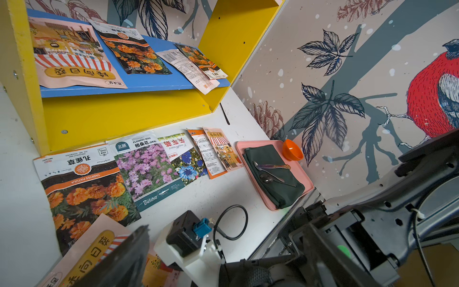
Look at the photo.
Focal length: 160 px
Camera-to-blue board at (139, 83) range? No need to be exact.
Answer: roughly 33 centimetres
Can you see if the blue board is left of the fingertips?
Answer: yes
